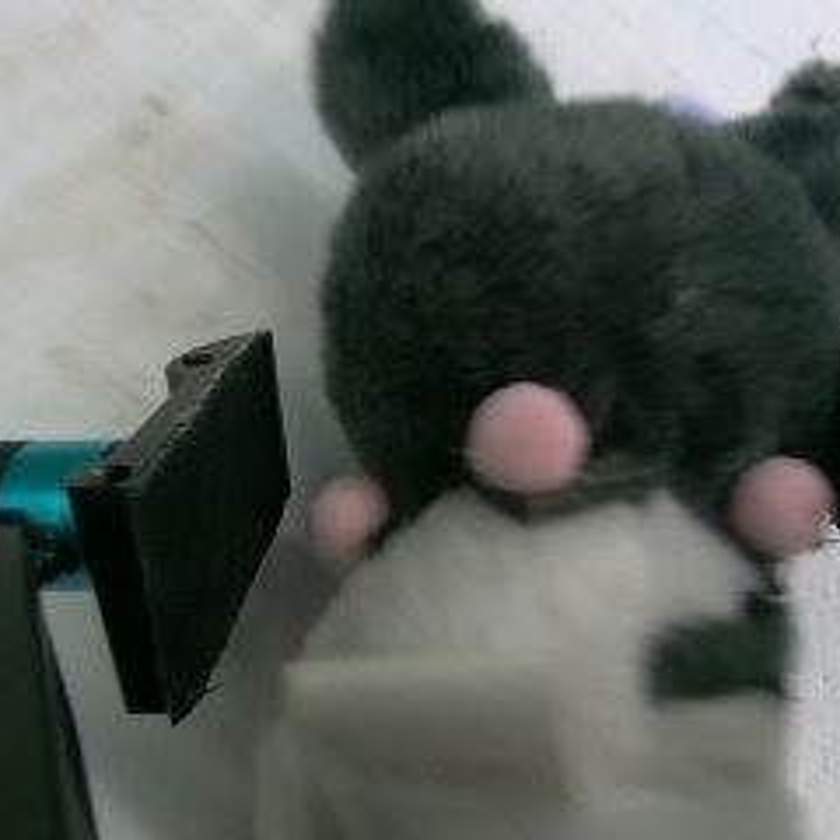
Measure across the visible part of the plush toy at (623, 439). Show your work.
Physical size ≈ 5.9 cm
Opposite edges: (340, 417), (822, 456)
Apparent size = √((822 − 340)² + (456 − 417)²) = 484 px
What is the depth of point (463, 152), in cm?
8.3
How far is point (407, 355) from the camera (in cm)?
8.3
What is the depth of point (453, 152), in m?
0.083
